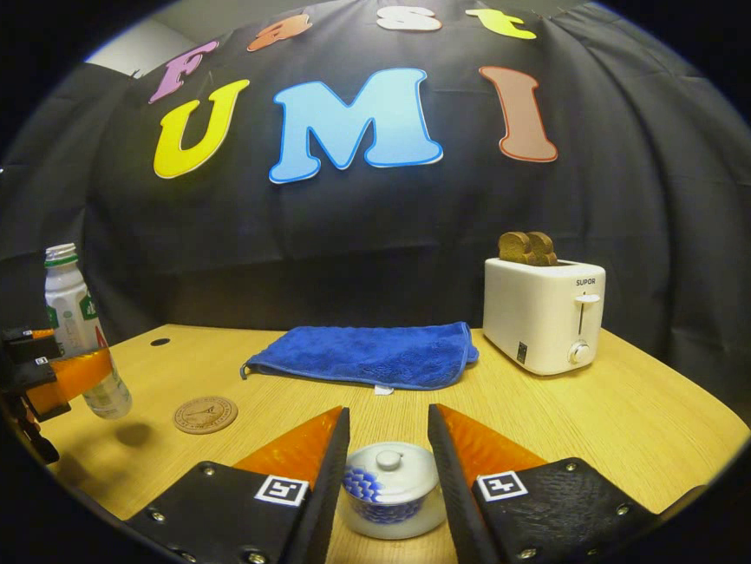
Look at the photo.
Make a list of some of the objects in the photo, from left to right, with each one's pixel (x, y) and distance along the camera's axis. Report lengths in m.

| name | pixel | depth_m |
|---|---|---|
| yellow letter U | [171, 160] | 0.502 |
| round wooden coaster | [207, 415] | 0.267 |
| blue letter M | [388, 100] | 0.487 |
| blue towel | [428, 357] | 0.381 |
| brown letter I | [525, 139] | 0.491 |
| white toaster | [547, 319] | 0.309 |

